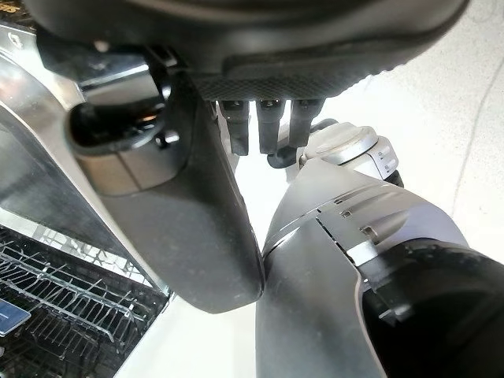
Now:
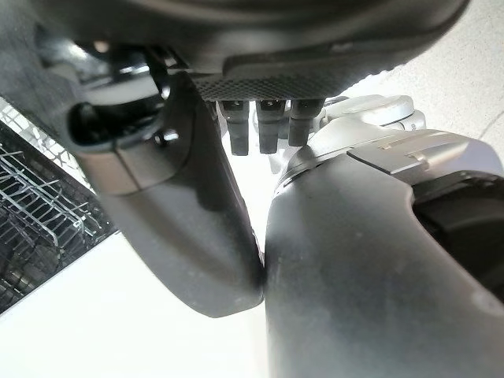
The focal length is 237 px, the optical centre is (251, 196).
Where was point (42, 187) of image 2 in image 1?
[89, 290]
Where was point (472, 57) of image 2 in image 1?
hidden
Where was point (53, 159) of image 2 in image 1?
[93, 261]
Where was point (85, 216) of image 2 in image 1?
[133, 304]
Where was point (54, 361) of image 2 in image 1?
out of view
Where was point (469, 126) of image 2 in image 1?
[455, 88]
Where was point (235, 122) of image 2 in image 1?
on the gripper
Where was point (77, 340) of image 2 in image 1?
out of view
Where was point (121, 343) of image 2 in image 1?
out of view
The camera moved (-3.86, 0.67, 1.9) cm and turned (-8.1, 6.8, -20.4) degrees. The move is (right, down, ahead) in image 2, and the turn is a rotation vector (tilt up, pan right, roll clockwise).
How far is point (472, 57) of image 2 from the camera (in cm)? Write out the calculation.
Match in image 1: hidden, so can't triangulate
Depth ≈ 57.0 cm
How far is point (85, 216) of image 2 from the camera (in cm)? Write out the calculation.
Match in image 1: (133, 304)
Lens distortion: small
Corrected for the turn = (133, 304) rotated by (8.1, -6.8, 20.4) degrees = (76, 219)
Parallax in x = 76 - 85 = -9 px, too small to triangulate
Depth ≈ 60.2 cm
